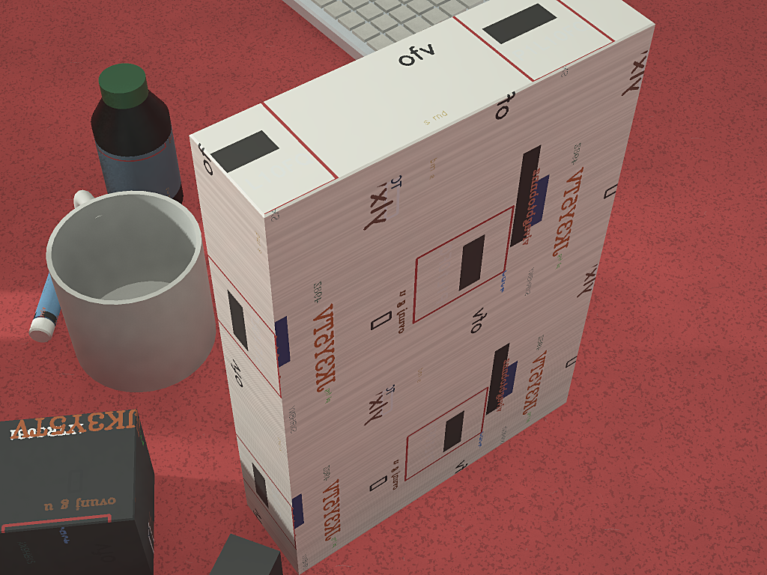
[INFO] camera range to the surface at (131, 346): 0.676 meters
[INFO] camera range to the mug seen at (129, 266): 0.751 meters
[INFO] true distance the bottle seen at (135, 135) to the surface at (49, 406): 0.181 meters
